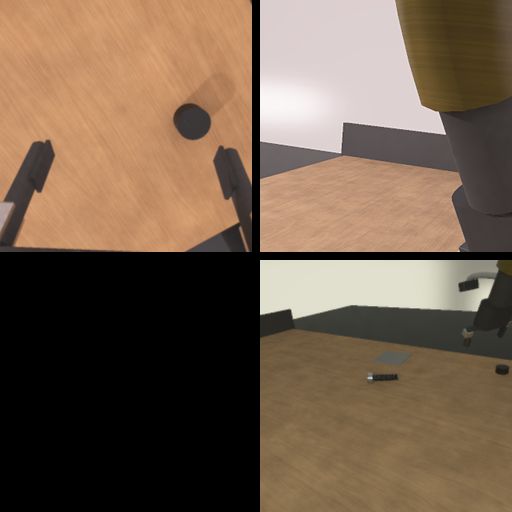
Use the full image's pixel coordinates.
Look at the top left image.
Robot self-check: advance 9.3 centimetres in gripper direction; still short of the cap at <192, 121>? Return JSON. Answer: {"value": false}
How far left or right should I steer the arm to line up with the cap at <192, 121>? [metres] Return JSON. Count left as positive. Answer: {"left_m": -0.055}
